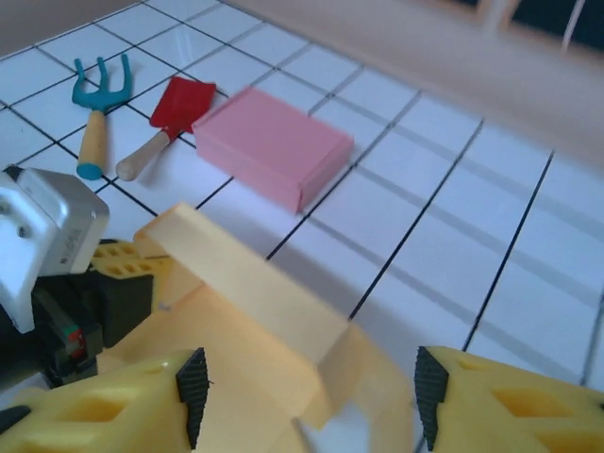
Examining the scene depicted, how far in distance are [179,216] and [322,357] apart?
0.135 m

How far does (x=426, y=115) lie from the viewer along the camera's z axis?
52.7cm

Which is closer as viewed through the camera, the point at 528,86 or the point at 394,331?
the point at 394,331

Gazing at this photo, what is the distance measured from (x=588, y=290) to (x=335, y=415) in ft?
0.973

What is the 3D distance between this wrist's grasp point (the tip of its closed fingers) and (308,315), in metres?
0.135

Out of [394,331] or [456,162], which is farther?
[456,162]

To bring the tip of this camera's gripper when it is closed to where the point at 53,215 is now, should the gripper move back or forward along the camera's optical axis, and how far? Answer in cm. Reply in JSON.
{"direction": "forward", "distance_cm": 7.8}

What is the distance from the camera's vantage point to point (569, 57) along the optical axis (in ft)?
1.491

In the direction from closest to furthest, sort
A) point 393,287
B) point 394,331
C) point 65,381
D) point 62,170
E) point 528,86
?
point 65,381 < point 394,331 < point 393,287 < point 62,170 < point 528,86

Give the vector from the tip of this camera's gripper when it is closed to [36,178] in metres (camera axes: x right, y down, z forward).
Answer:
(-0.126, -0.059, 0.079)

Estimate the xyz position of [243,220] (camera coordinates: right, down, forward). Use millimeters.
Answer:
(-62, -11, 400)

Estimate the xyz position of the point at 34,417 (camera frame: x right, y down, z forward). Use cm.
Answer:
(-4.4, 3.1, 6.1)

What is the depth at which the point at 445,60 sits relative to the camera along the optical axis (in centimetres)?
54.3

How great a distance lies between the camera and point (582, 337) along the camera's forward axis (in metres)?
0.352

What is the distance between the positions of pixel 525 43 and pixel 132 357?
1.879 feet

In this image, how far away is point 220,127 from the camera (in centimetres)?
42.0

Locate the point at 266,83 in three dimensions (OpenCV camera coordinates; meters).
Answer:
(-0.051, -0.214, 0.543)

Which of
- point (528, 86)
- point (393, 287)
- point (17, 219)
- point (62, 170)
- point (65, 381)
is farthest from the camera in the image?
point (528, 86)

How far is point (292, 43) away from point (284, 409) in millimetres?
548

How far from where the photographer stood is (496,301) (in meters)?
0.367

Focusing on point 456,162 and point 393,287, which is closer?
point 393,287

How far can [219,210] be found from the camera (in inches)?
15.93

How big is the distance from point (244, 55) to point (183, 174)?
26.1 centimetres

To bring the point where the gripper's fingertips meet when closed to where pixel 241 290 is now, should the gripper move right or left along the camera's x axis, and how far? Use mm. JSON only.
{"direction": "left", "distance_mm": 40}

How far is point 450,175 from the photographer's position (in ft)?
1.523

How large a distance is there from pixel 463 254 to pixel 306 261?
0.170 m

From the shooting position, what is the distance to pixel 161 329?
0.325 metres
